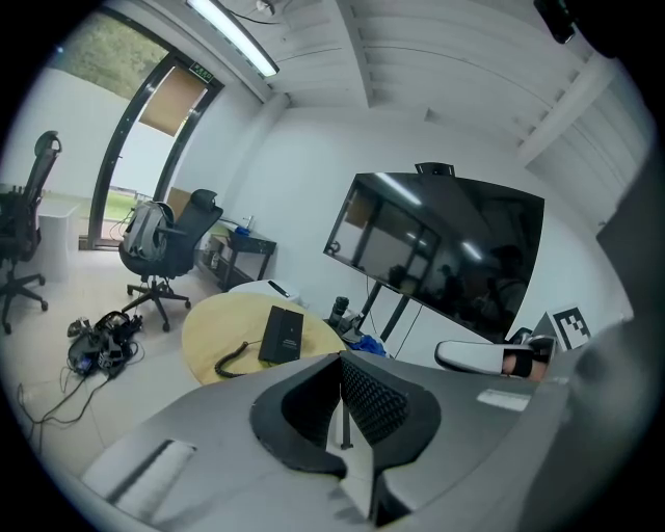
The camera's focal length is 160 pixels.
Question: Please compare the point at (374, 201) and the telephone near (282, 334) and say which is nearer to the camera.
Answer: The closer one is the telephone near (282, 334).

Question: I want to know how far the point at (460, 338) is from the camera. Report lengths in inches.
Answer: Close to 37.4 in.

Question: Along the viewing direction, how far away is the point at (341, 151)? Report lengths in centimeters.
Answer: Maybe 130.4 cm.

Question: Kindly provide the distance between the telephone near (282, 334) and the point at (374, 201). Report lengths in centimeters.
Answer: Best guess: 89.4 cm.

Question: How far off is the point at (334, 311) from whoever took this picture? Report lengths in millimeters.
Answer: Approximately 892 mm.

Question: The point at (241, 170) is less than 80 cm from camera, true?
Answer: No.

